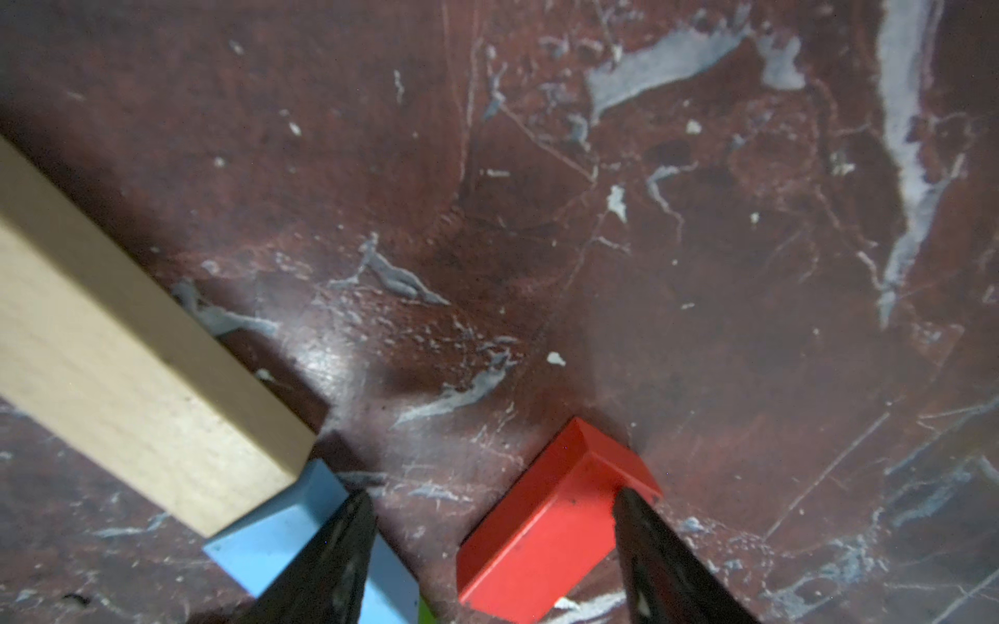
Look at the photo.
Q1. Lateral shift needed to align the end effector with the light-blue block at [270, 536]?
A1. The TCP must translate sideways to align with the light-blue block at [270, 536], by 5.6 centimeters to the left.

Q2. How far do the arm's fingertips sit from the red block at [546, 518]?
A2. The separation between the fingertips and the red block at [546, 518] measures 1.5 centimeters.

